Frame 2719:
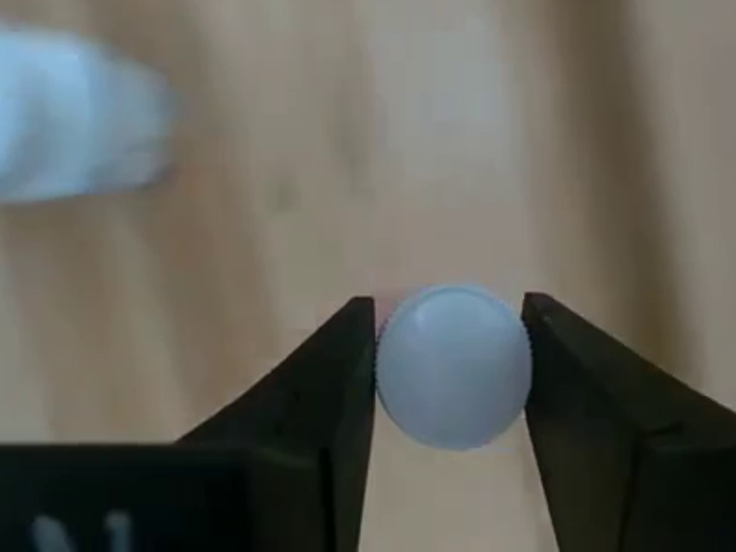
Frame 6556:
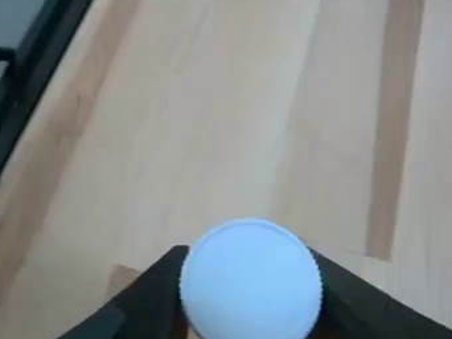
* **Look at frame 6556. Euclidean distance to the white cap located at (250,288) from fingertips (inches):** 1.2
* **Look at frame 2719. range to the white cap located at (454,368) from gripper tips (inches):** 0.7
